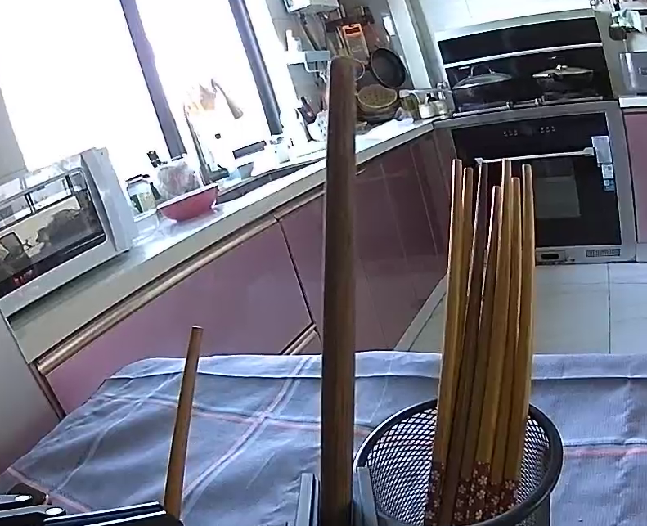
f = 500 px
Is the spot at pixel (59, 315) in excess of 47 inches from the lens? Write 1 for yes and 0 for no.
0
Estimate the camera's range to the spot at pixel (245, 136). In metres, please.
2.329
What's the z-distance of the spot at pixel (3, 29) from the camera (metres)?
1.270
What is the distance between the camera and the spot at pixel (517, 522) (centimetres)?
15.1
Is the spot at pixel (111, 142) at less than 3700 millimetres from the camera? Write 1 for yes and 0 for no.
1
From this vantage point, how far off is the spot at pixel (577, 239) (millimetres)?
2245
